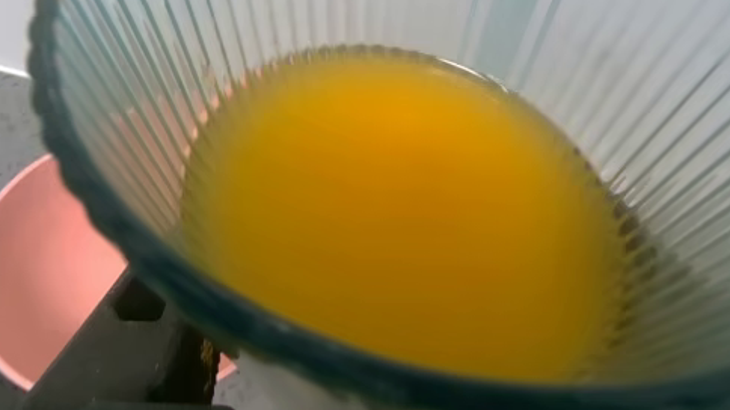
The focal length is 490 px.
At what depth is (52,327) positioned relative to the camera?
0.241 meters

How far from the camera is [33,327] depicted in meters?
0.228

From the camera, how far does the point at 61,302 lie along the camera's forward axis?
0.253 metres

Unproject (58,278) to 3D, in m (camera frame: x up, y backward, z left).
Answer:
(-0.039, -0.255, 0.162)

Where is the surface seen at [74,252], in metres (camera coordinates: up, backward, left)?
(-0.026, -0.263, 0.158)

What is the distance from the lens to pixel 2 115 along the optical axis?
13.26 inches

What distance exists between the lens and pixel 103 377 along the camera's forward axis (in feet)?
0.227

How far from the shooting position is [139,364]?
72 mm

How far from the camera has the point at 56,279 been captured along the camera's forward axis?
0.832 ft

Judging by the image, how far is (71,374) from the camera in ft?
0.227

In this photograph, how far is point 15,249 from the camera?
23.2 centimetres
